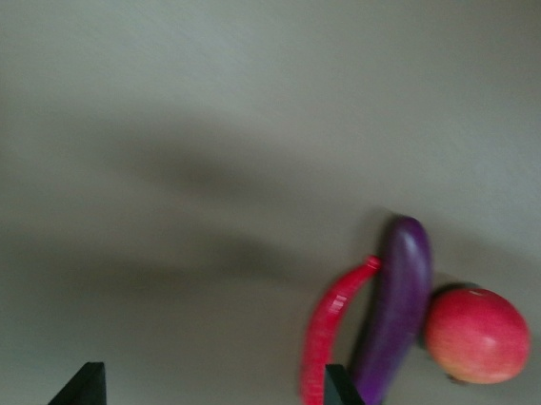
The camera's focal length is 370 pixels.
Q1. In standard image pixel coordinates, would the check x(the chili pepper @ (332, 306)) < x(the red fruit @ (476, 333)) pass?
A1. yes

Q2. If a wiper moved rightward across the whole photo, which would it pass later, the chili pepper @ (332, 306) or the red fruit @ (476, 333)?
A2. the red fruit

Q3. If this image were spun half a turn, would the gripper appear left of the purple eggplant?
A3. no

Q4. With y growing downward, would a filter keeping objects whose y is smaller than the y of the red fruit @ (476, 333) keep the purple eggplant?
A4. yes

